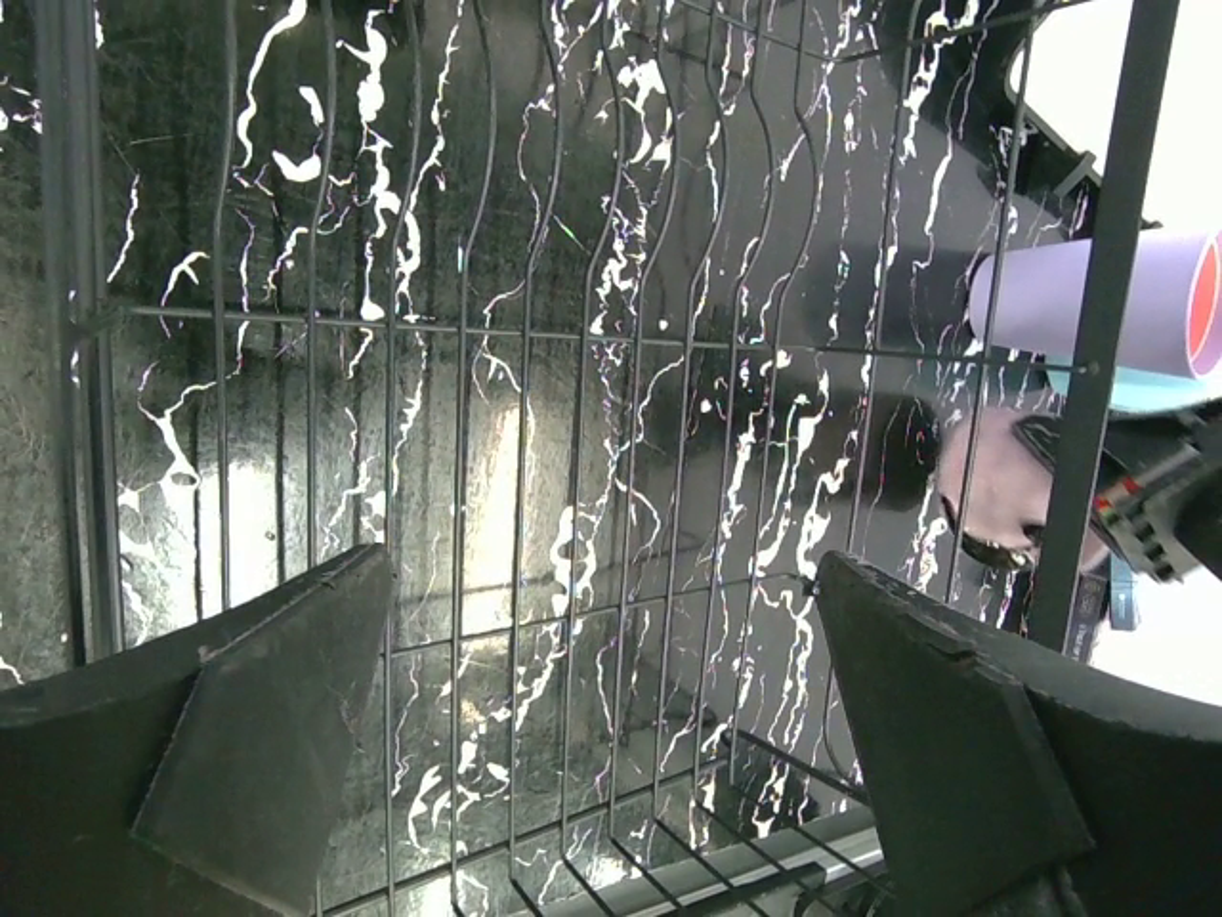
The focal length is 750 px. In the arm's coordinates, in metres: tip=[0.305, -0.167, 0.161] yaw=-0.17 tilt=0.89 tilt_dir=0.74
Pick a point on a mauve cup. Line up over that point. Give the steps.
Mauve cup: pixel (1173, 323)
Spot straight below the gripper: (355, 449)
Error right in the image ~ 0.392 m
Error up in the image ~ 0.047 m
Image right, in the arm's axes = (cos(yaw), sin(yaw)) = (cos(-0.17), sin(-0.17)) = (0.986, -0.169)
Image up, in the arm's axes = (-sin(yaw), cos(yaw)) = (0.169, 0.986)
Move = error right * image right + error up * image up = 0.392 * (0.986, -0.169) + 0.047 * (0.169, 0.986) = (0.394, -0.020) m
Goal = tip + move = (0.305, -0.167) + (0.394, -0.020) = (0.699, -0.187) m
Length of the move = sqrt(0.394**2 + (-0.020)**2) = 0.395 m
Already lined up (within 0.02 m)? 0.395 >= 0.02, so no
